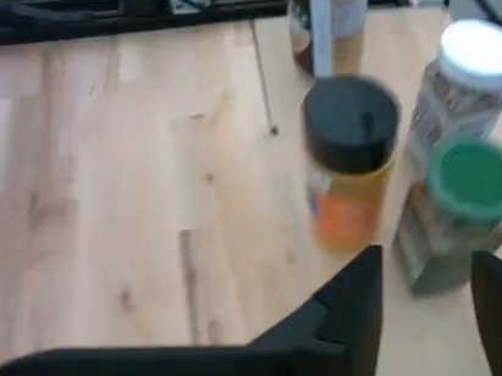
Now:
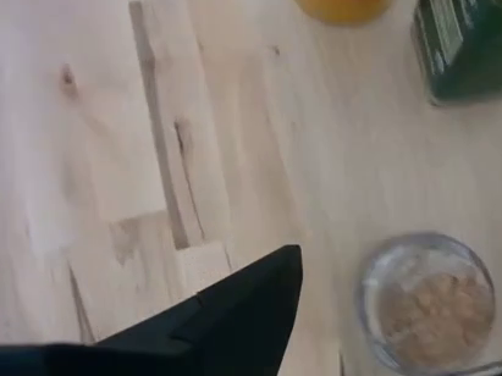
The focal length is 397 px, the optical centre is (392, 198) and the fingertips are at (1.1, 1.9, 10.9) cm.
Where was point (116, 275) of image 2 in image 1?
out of view
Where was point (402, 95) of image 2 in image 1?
[390, 294]
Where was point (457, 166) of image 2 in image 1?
[433, 341]
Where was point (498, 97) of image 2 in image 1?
[454, 289]
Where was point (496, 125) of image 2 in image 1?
[455, 308]
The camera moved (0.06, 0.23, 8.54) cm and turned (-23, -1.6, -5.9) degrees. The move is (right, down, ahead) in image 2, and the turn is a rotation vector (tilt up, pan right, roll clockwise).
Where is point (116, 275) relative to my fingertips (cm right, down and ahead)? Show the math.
Match in image 1: out of view, so can't triangulate
Depth by eye ≈ 27.8 cm
Right of the camera ≈ -19.6 cm
Down from the camera ≈ 5.4 cm
From the fingertips = (right, down, depth) - fingertips = (-19.6, 5.4, 27.8) - (1.1, 1.9, 10.9) = (-20.7, 3.5, 16.9) cm
Is that point where the fingertips would close? no
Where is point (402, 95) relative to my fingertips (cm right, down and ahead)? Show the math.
Match in image 1: (390, 294)
Lens distortion: small
Without the rotation = (390, 294) rotated by (23, 1.6, 5.9) degrees = (400, 132)
Parallax in y = 132 - 95 = 37 px
Pixels from centre = 132 - 198 = -66 px
Depth = (focal length × move down - pixels from centre × move ahead) / parallax = (397 × 0.23 - (-66) × 8.54) / 37 = (91.31 - (-563.64)) / 37 = 654.95 / 37 = 17.7 cm
Right of the camera = (x - centre x) × depth / focal length = (402 - 392) × 17.7 / 397 = 0.4 cm
Down from the camera = (y - centre y) × depth / focal length = (95 - 198) × 17.7 / 397 = -4.6 cm
From the fingertips = (right, down, depth) - fingertips = (0.4, -4.6, 17.7) - (1.1, 1.9, 10.9) = (-0.7, -6.5, 6.8) cm
Is that point where the fingertips would close? no
